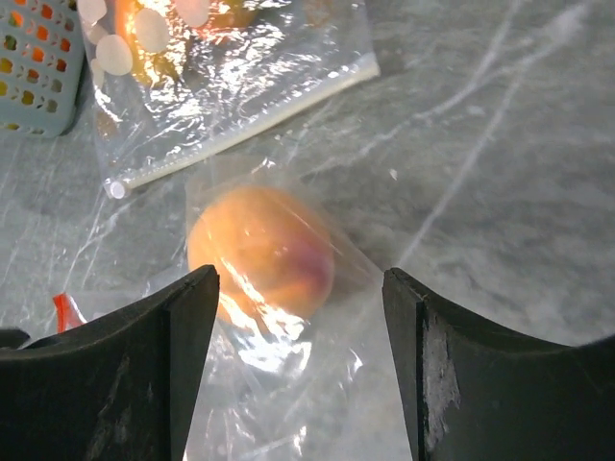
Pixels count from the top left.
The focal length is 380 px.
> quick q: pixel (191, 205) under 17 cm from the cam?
no
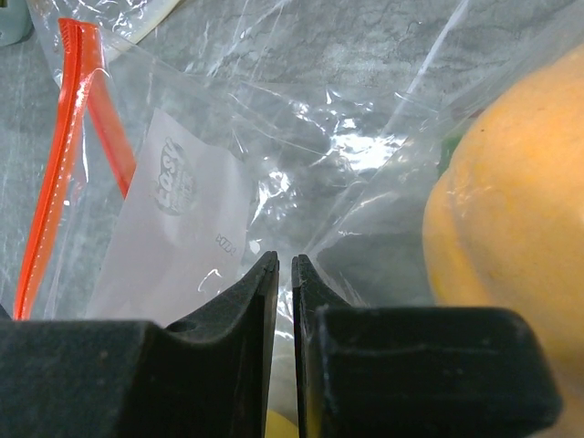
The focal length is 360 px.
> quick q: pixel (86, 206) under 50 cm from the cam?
yes
